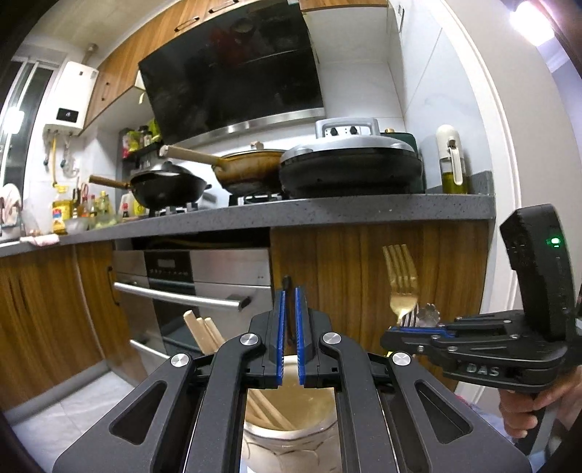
Is the spot at (446, 334) further back in the scene than the spot at (379, 299)? Answer yes or no. no
From where this photo was taken, how far away is the spot at (441, 251), in cm? approximately 34.0 centimetres
Tell me the depth offset from the spot at (396, 139) to the spot at (421, 147). Use cm. approximately 31.9 centimetres
